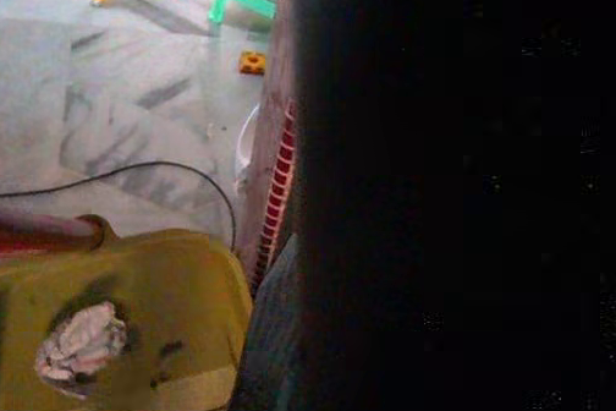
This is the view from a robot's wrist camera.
gripper opening for the crumpled paper ball @ [81, 343] ... 0.073m
